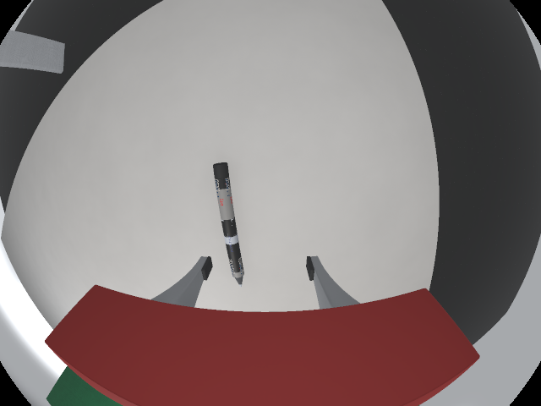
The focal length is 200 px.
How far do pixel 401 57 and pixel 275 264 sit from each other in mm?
268

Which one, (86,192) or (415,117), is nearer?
(415,117)

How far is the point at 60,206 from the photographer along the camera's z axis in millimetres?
193

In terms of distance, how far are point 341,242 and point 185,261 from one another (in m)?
0.18

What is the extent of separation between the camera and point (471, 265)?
3.086 ft

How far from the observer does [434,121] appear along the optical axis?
67.5 centimetres

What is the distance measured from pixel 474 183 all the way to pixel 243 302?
1467 millimetres

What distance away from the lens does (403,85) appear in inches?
5.62

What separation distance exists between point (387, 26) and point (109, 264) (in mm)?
481

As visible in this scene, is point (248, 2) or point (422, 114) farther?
point (422, 114)

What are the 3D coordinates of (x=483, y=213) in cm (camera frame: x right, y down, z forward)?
(155.4, 7.7, 80.8)

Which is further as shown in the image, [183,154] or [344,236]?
[344,236]

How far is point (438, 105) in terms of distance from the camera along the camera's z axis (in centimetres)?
64.6

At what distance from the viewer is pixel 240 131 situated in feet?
0.54

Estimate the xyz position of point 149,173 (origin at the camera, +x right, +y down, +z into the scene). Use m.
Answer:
(-0.128, -0.031, 0.176)

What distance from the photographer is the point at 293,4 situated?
122 mm

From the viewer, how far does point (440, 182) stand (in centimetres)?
76.4
